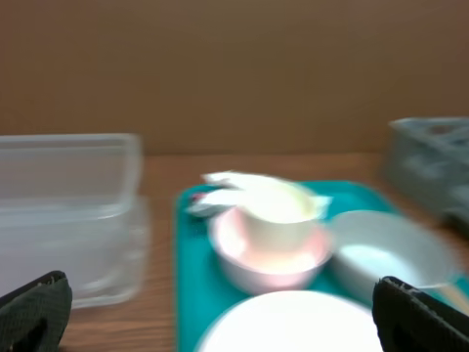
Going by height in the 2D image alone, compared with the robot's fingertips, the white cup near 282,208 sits higher.
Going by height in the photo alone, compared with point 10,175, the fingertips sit lower.
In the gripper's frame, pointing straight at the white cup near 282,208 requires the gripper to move down.
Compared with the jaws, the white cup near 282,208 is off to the right.
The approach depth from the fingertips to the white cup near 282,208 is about 8 inches.
